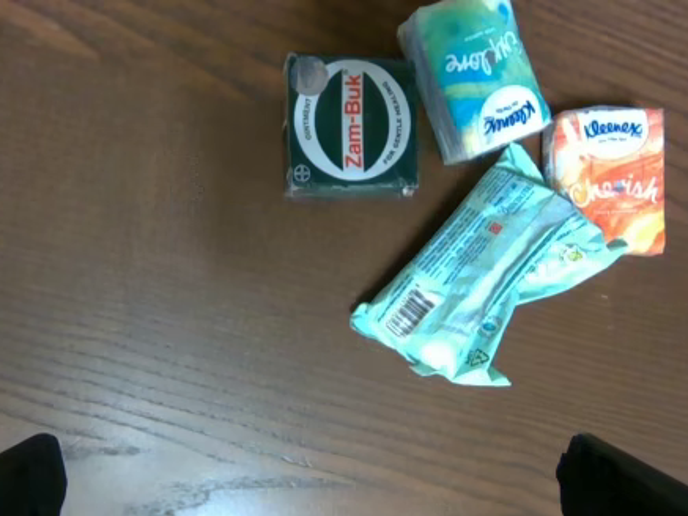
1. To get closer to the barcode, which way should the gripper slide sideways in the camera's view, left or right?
right
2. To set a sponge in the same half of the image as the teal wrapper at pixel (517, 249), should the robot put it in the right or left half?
right
